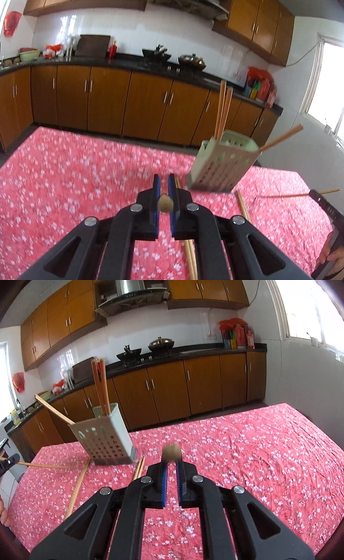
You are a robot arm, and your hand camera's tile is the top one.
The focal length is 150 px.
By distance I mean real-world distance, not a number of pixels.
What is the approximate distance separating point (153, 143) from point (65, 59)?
1350mm

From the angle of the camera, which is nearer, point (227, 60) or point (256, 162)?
point (227, 60)

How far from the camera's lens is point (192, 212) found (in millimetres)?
69

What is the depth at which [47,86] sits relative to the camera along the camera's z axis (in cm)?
103.0

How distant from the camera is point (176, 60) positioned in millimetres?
1677

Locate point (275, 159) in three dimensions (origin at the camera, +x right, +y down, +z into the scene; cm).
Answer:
(142.8, 26.0, 168.6)

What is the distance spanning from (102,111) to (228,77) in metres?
1.701

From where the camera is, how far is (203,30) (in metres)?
1.497

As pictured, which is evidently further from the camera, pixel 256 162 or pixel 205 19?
pixel 256 162

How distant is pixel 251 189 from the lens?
0.404 metres

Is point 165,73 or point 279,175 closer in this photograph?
point 279,175

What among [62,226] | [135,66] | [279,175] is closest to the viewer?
[62,226]

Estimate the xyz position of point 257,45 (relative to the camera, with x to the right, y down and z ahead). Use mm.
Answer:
(1080, -1170, 1350)

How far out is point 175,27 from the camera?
1.441m

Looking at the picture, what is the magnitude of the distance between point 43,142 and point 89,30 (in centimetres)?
179.2

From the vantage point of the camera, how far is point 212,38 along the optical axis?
1568 millimetres

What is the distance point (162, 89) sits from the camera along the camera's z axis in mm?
1304

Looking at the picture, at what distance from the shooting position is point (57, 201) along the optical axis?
19.9 cm

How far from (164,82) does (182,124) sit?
481mm

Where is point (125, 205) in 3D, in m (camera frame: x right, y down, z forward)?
(-0.088, 0.125, 0.255)

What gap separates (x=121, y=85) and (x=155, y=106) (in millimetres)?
383

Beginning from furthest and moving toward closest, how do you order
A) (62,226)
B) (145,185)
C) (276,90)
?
1. (276,90)
2. (145,185)
3. (62,226)

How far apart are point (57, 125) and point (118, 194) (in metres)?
1.561
